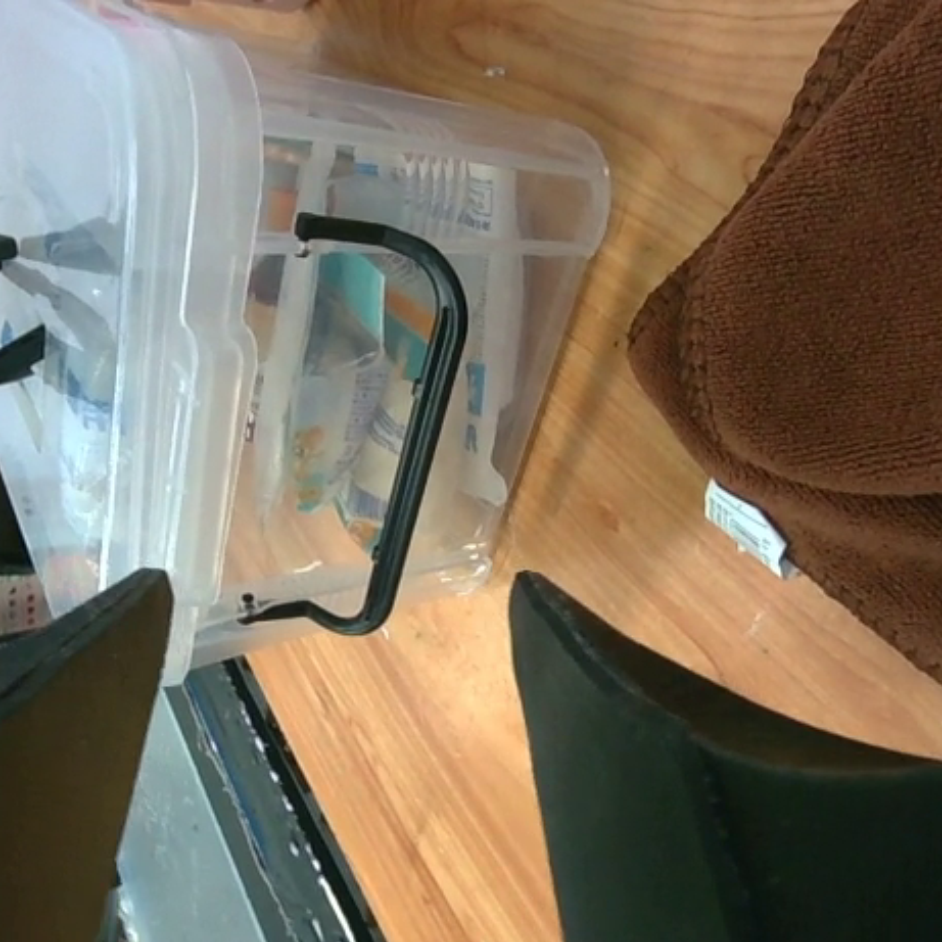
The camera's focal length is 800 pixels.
In this image, the white tag at (730, 511) sits on the gripper's right.
To grasp the dark handle at (434, 389), the jaws have to slide right.
The approach-axis offset between the TCP and the dark handle at (434, 389) is 5.3 centimeters.
I need to move sideways to line up with the lid at (113, 133), and the move is 4.4 centimeters to the left.
Depth-wise, along the approach, the lid at (113, 133) lies in front of the fingers by 7.0 centimeters.
